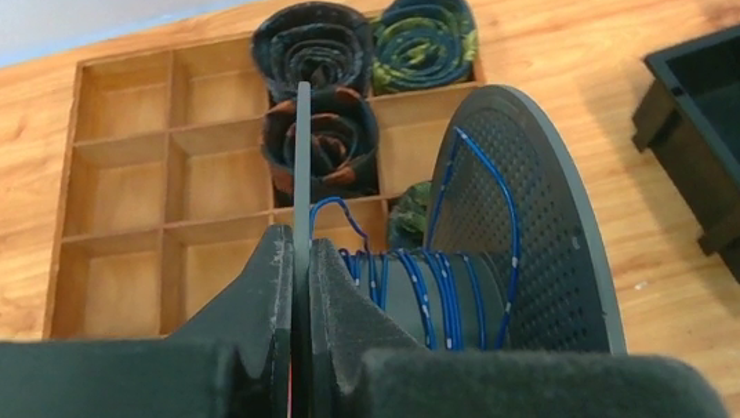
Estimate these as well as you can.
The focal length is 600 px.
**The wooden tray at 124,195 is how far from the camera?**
approx. 0.500 metres

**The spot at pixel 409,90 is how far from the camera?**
approx. 0.469 metres

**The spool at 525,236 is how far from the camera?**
approx. 0.164 metres

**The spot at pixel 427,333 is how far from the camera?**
approx. 0.177 metres

